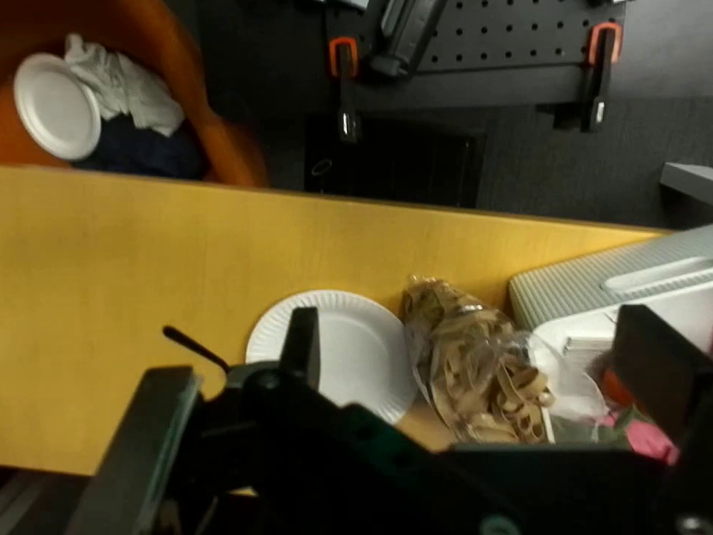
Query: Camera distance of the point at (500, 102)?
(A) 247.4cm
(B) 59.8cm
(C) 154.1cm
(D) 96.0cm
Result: (B)
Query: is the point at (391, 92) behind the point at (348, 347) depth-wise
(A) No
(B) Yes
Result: (A)
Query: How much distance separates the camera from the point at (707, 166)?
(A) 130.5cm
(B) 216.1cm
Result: (A)
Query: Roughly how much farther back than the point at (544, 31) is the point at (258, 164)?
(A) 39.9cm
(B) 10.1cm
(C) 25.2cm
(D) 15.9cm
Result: (C)
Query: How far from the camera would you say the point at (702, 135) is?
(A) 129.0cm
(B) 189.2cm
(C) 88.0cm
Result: (A)
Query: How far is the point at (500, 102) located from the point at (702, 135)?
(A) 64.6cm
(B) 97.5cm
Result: (B)
